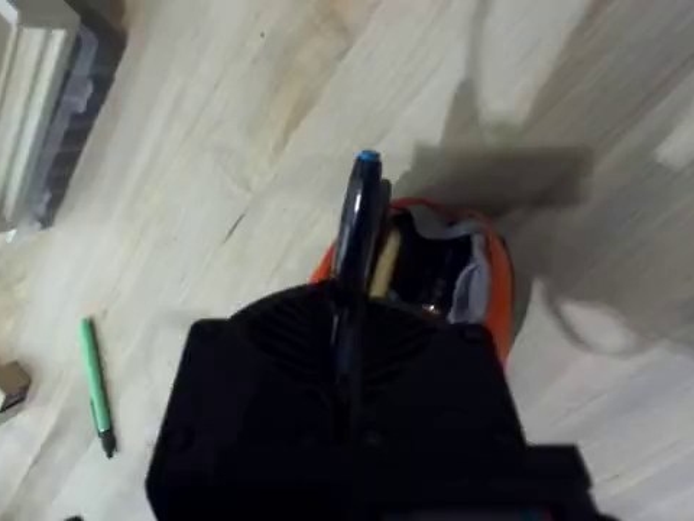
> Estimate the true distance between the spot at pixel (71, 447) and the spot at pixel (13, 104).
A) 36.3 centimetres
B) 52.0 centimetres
A
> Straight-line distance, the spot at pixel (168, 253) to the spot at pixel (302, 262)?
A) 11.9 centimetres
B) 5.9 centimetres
A
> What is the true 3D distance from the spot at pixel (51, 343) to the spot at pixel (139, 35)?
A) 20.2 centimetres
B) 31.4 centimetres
B
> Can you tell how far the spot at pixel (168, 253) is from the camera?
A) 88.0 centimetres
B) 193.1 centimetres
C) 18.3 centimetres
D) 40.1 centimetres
D
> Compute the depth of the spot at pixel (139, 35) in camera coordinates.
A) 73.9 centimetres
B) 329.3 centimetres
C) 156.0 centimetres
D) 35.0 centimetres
D
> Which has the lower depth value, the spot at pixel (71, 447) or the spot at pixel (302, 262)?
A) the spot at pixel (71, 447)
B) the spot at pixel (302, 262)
B
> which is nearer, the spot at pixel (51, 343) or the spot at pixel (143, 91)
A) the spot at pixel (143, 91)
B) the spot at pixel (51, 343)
A
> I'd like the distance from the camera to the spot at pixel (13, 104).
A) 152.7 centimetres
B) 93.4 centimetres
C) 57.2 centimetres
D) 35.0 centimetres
D
